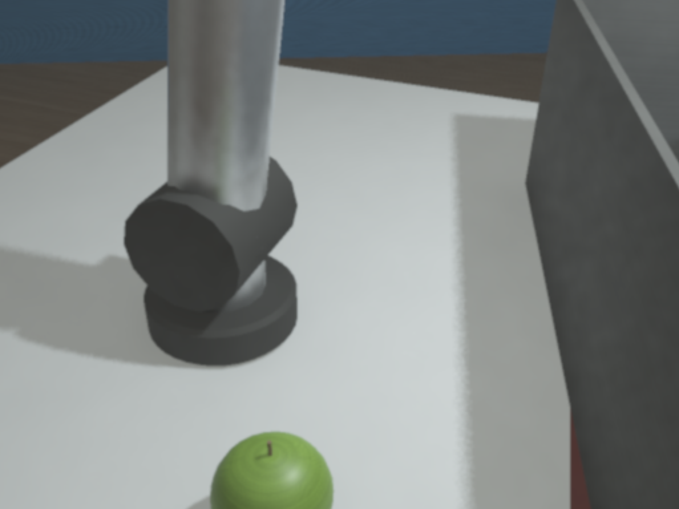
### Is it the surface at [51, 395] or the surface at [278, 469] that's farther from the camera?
the surface at [51, 395]

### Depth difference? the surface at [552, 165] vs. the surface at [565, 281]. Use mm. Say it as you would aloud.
ninety-two millimetres

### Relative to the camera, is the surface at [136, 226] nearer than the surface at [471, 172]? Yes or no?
yes

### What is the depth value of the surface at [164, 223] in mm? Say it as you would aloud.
five hundred eleven millimetres

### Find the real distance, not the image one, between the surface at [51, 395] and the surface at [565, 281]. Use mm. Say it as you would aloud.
three hundred ninety-four millimetres

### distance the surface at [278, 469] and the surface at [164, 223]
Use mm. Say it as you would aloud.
one hundred ninety-five millimetres

